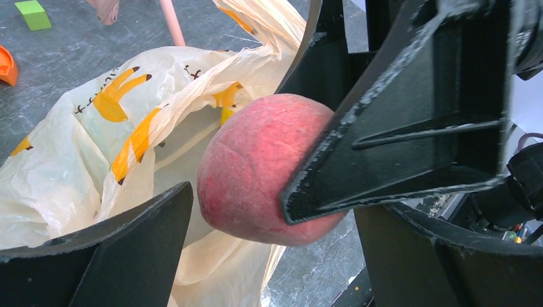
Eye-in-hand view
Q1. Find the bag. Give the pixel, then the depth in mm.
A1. (70, 159), 206mm

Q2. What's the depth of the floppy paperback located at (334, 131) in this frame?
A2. No floppy paperback in view.

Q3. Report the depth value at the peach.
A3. Roughly 104mm.

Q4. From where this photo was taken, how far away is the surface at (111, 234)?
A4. Roughly 81mm.

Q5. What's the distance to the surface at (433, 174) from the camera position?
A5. Roughly 106mm.

